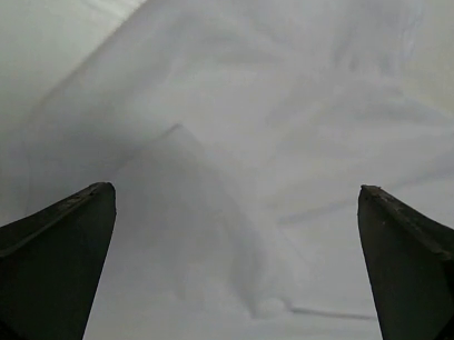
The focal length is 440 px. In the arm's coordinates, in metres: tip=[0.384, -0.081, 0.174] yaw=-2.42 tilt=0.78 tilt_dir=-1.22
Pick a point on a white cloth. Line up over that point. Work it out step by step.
White cloth: pixel (239, 108)
Spot straight below the gripper: (165, 132)
Gap right in the picture ≈ 0.052 m
Gap up in the picture ≈ 0.015 m
Picture right, in the arm's axes = (cos(yaw), sin(yaw)) = (cos(-2.42), sin(-2.42)) = (-0.751, -0.661)
Picture up, in the arm's axes = (-sin(yaw), cos(yaw)) = (0.661, -0.751)
Move = gap right × picture right + gap up × picture up = 0.052 × (-0.751, -0.661) + 0.015 × (0.661, -0.751) = (-0.029, -0.046) m
New position = tip + move = (0.384, -0.081) + (-0.029, -0.046) = (0.355, -0.127) m
Distance to move = √((-0.029)² + (-0.046)²) = 0.054 m
Already lined up (within 0.02 m)? 0.054 ≥ 0.02, so no
